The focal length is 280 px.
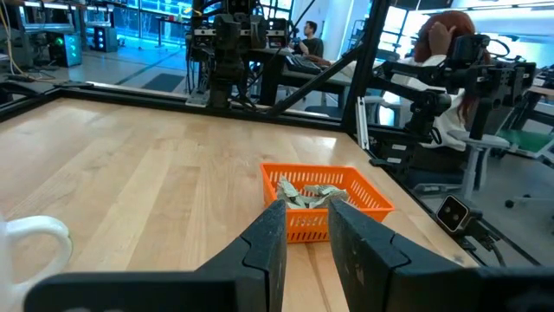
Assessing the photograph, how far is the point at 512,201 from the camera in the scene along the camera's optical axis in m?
2.206

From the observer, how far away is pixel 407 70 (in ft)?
2.880

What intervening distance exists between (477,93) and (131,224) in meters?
0.800

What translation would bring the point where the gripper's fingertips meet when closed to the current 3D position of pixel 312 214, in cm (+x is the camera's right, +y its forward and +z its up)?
(2.7, 20.2, -4.3)

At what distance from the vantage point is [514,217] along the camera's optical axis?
2005 millimetres

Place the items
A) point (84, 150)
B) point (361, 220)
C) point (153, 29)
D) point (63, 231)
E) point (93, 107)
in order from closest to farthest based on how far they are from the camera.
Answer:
point (361, 220), point (63, 231), point (84, 150), point (93, 107), point (153, 29)

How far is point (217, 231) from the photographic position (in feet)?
1.098

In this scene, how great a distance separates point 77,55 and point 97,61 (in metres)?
0.242

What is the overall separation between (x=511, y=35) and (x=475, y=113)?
4.468m

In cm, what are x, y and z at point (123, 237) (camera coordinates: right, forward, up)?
(-16.7, 29.9, -8.5)

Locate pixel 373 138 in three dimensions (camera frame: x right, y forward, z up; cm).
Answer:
(27.8, 82.7, 6.0)

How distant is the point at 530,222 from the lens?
6.518 ft

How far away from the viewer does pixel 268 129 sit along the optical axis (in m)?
0.708

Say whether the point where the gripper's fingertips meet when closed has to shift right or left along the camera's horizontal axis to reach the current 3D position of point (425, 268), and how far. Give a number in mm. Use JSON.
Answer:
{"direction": "right", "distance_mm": 20}

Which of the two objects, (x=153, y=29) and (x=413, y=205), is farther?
(x=153, y=29)

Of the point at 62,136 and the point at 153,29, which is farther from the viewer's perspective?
the point at 153,29

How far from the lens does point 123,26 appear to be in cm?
417.2

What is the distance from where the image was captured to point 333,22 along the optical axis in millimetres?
4042

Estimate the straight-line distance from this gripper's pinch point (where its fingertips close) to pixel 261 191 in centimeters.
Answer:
32.9

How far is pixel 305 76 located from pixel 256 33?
0.835 metres

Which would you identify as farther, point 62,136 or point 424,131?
point 424,131

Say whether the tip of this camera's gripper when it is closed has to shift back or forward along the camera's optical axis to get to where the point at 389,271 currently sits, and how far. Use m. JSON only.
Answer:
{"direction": "back", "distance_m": 0.050}

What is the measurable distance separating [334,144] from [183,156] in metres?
0.368

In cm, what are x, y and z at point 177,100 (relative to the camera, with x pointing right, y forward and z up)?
(-27.2, 74.9, 15.4)

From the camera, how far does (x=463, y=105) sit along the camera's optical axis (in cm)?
77.7

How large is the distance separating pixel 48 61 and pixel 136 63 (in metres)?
0.997

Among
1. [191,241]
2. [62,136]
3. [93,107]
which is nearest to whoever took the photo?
[191,241]
